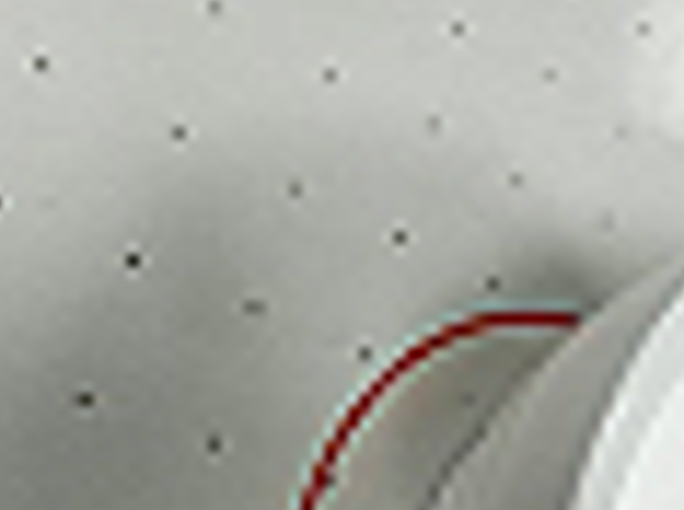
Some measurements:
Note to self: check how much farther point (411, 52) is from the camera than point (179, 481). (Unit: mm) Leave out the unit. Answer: 35
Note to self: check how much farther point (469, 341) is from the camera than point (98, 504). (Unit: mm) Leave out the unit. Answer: 41
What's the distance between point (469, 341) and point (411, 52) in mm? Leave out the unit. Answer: 62
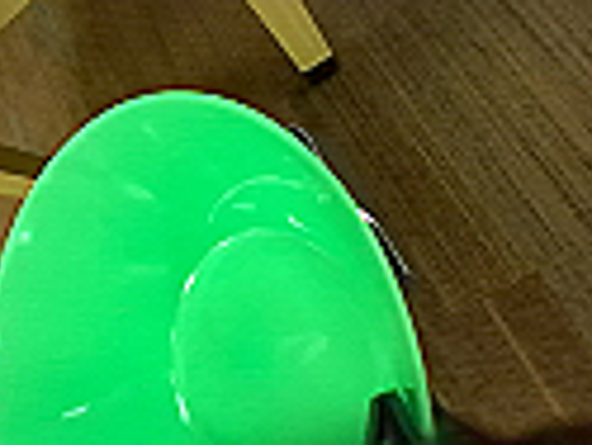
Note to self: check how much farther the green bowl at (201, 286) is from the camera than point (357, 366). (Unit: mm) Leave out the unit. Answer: 40
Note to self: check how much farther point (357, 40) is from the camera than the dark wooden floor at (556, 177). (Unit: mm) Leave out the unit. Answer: 197
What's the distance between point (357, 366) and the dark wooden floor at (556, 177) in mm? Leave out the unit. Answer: 767
